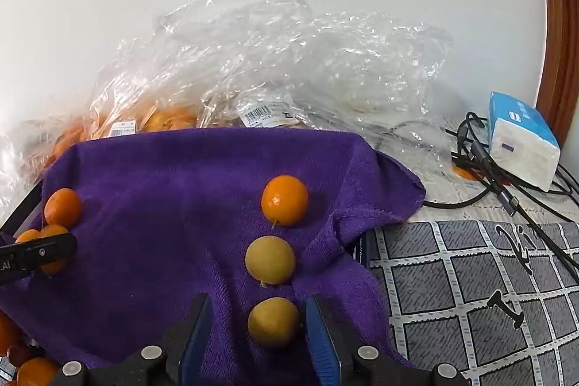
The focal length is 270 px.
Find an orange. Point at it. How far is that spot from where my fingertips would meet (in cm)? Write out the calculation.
Where the fingertips would meet: at (261, 307), depth ~ 12.9 cm
Orange: at (284, 198), depth ~ 16.7 cm
Forward = object depth - fingertip depth = 16.7 - 12.9 = 3.8 cm
Right of the fingertips ~ 1.5 cm
Down from the fingertips ~ -5.6 cm
Total distance = sqrt(forward**2 + right**2 + down**2) = sqrt(3.8**2 + 1.5**2 + (-5.6)**2) = 6.9 cm
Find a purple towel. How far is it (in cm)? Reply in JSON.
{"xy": [171, 218], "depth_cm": 20.0}
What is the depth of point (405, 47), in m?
0.183
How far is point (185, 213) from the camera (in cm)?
20.2
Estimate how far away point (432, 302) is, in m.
0.132
